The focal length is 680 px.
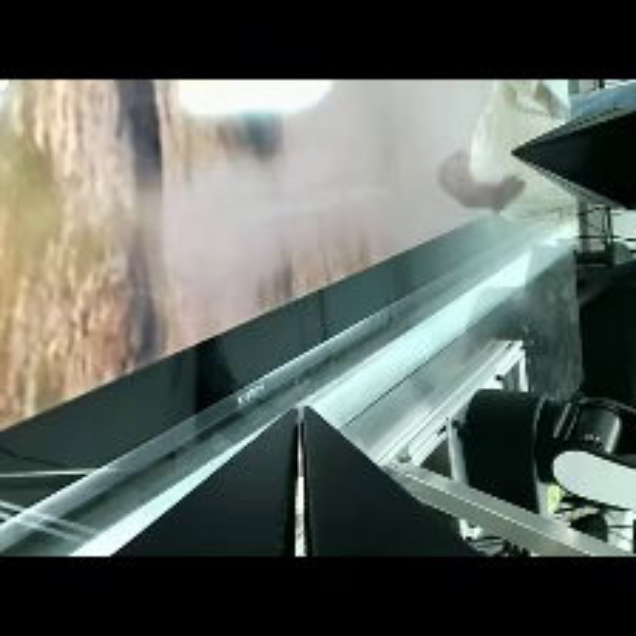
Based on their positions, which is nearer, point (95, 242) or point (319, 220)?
point (95, 242)

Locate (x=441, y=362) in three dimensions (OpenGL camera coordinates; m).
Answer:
(0.147, -0.034, -0.692)

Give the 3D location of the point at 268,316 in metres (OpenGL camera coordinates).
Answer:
(-0.020, 0.009, -0.479)

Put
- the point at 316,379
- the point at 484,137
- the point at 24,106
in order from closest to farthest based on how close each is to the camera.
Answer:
the point at 24,106 < the point at 316,379 < the point at 484,137

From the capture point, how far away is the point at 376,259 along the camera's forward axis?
23.53 inches

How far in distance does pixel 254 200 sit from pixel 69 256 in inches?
6.06

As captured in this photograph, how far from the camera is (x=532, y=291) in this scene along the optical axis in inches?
36.62

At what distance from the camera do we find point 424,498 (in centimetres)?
53.9

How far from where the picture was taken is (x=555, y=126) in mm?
996

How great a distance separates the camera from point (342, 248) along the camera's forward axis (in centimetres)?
55.2

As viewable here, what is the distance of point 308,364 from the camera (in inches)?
20.37

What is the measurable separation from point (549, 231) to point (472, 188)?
28.2 cm

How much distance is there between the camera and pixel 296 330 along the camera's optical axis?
0.506 metres

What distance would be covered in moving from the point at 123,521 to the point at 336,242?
278 millimetres

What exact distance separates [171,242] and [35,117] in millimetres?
103

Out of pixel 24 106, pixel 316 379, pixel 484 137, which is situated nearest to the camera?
pixel 24 106

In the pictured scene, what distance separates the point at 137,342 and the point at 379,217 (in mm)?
293

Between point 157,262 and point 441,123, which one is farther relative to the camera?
point 441,123

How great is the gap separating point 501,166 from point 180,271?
56.2 centimetres

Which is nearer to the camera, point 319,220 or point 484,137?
point 319,220

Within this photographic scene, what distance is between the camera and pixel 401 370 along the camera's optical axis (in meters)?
0.618

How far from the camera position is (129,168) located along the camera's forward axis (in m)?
0.370

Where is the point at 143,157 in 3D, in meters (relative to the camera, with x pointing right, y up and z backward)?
(-0.085, 0.095, -0.378)
